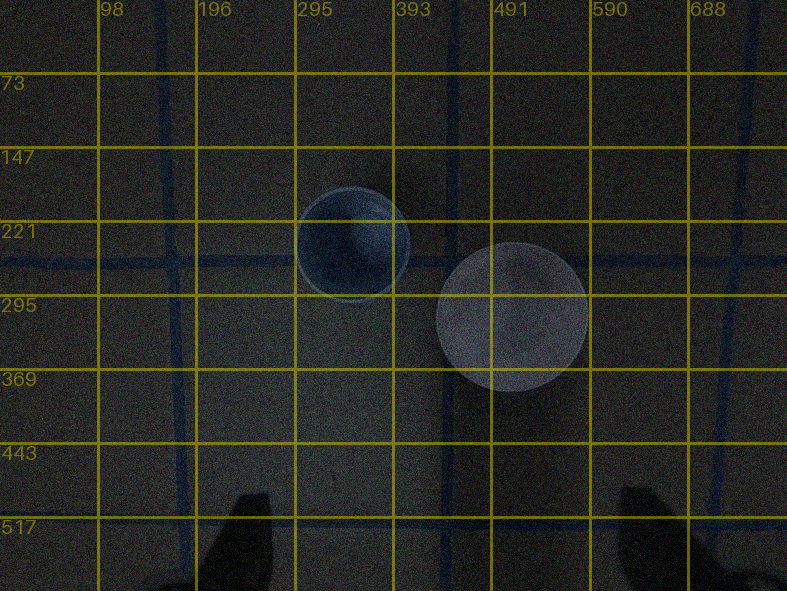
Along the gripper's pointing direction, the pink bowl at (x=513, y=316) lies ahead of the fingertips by 330 mm.
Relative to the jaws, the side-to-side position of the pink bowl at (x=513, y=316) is 85 mm to the right.
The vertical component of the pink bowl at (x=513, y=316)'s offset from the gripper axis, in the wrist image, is 4 mm up.
